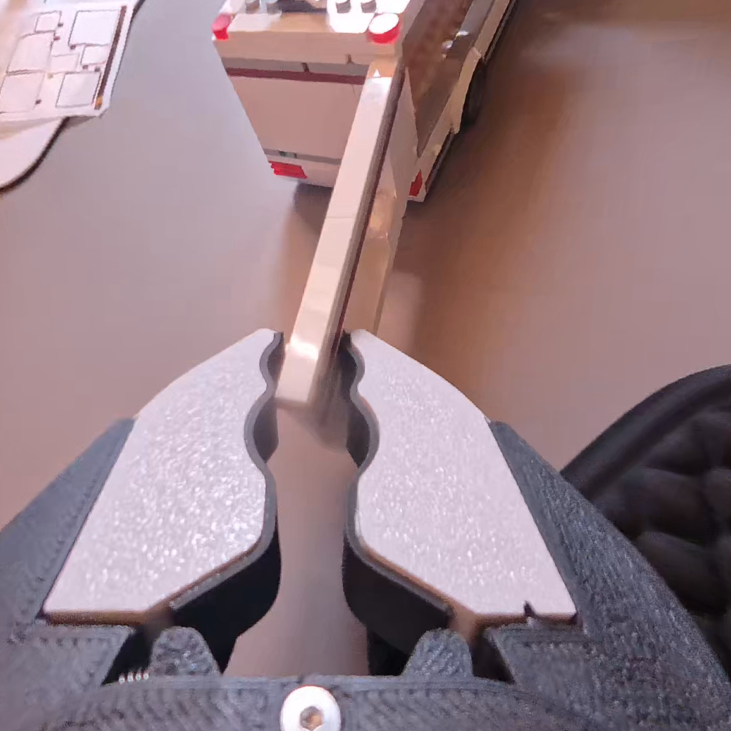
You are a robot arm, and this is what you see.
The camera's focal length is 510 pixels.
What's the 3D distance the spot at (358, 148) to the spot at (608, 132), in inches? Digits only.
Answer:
4.9
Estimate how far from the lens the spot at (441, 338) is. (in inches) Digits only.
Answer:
7.3
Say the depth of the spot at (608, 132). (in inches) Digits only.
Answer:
8.2
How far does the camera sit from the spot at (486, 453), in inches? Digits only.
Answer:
3.6
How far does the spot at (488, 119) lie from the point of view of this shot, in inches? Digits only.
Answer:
8.8
